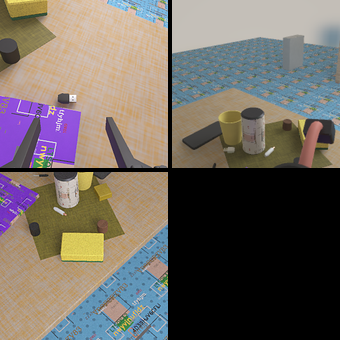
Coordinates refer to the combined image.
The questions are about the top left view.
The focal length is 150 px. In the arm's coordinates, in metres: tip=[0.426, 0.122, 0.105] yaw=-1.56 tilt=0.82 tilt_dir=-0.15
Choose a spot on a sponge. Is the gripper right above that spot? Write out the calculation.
Sponge: pixel (25, 2)
Going straight down, the gripper lands at: (64, 133)
Offset right in the picture ≈ -0.076 m
Offset up in the picture ≈ 0.227 m
Picture right, in the arm's axes = (cos(yaw), sin(yaw)) = (cos(-1.56), sin(-1.56)) = (0.011, -1.000)
Picture up, in the arm's axes = (-sin(yaw), cos(yaw)) = (1.000, 0.011)
Move = offset right × picture right + offset up × picture up = -0.076 × (0.011, -1.000) + 0.227 × (1.000, 0.011) = (0.226, 0.078) m
Target = tip + move = (0.426, 0.122) + (0.226, 0.078) = (0.652, 0.200) m
Distance to move = √(0.226² + 0.078²) = 0.239 m
Lined up (within 0.02 m)? 0.239 ≥ 0.02, so no
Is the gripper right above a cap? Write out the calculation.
Cap: pixel (8, 50)
Going straight down, the gripper lands at: (64, 133)
Offset right in the picture ≈ -0.088 m
Offset up in the picture ≈ 0.120 m
Picture right, in the arm's axes = (cos(yaw), sin(yaw)) = (cos(-1.56), sin(-1.56)) = (0.011, -1.000)
Picture up, in the arm's axes = (-sin(yaw), cos(yaw)) = (1.000, 0.011)
Move = offset right × picture right + offset up × picture up = -0.088 × (0.011, -1.000) + 0.120 × (1.000, 0.011) = (0.119, 0.089) m
Target = tip + move = (0.426, 0.122) + (0.119, 0.089) = (0.545, 0.211) m
Distance to move = √(0.119² + 0.089²) = 0.149 m
Lined up (within 0.02 m)? 0.149 ≥ 0.02, so no
